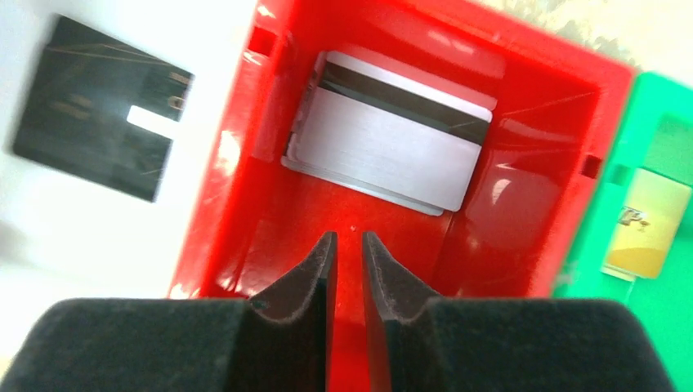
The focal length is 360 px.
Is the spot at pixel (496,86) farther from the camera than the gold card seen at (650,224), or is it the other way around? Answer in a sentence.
Out of the spot at pixel (496,86) and the gold card seen at (650,224), the one further from the camera is the gold card seen at (650,224).
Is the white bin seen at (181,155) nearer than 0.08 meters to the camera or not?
No
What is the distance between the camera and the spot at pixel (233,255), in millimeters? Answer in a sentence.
The camera is separated from the spot at pixel (233,255) by 143 millimeters.
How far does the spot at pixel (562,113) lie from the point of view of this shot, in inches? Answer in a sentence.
From the viewpoint of this photo, the spot at pixel (562,113) is 5.1 inches away.
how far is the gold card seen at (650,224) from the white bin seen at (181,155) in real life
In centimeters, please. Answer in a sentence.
The real-world distance between the white bin seen at (181,155) and the gold card seen at (650,224) is approximately 25.1 centimeters.
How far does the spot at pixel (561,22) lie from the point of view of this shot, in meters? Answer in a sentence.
The spot at pixel (561,22) lies at roughly 0.190 meters from the camera.
